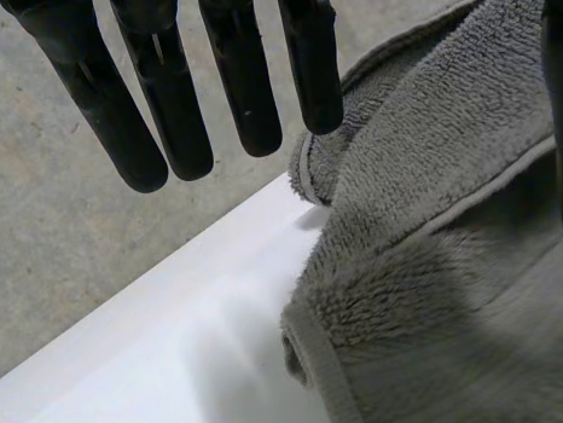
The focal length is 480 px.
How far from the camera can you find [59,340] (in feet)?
1.482

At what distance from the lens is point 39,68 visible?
43.9 cm

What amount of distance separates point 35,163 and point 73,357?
0.182m

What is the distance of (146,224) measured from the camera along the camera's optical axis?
1.588 ft

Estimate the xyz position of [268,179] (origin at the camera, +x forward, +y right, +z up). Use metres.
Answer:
(0.520, -0.013, 0.034)

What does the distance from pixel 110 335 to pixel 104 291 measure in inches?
4.23

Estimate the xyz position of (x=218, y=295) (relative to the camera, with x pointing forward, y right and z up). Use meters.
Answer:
(0.323, -0.043, -0.057)

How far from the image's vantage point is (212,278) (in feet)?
1.183

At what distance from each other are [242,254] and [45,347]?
24.0 centimetres

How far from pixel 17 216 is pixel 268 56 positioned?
291mm

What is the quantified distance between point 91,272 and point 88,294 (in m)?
0.022

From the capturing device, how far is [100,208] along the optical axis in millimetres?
469

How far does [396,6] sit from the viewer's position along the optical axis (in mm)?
547

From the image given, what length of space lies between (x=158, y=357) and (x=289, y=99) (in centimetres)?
32.0

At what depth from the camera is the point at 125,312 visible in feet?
1.361

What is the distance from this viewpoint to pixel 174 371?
0.863 ft

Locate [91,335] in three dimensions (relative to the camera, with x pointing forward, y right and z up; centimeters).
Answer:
(41.0, -16.4, -10.7)

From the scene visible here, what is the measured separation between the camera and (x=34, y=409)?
33.4 cm

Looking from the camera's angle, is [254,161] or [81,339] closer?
[81,339]

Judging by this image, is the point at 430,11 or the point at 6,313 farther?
the point at 430,11

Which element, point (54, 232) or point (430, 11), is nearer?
point (54, 232)
